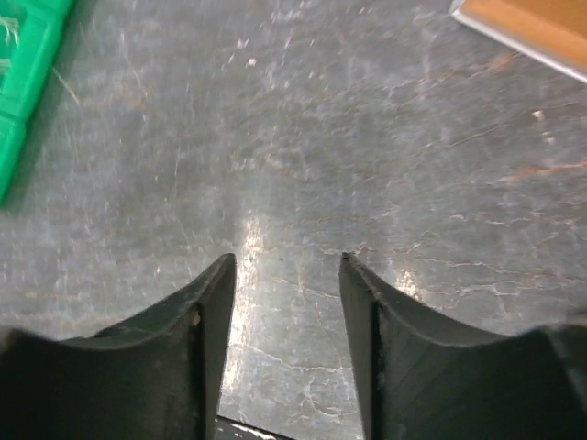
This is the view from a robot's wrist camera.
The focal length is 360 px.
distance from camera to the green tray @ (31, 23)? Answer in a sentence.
It's 37.4 cm away.

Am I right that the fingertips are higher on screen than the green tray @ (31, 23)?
No.

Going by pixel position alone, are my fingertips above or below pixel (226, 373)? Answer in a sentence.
The fingertips appear above pixel (226, 373) in the photo.

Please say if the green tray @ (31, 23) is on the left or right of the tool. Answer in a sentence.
For the green tray @ (31, 23), it's left.

